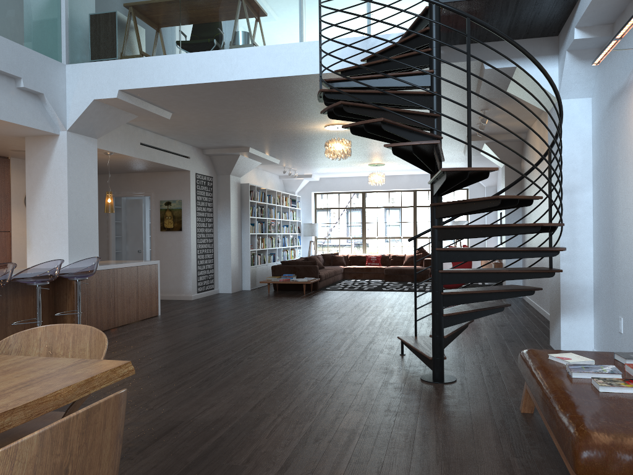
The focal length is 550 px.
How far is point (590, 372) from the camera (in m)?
2.983
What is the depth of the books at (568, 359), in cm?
332.6
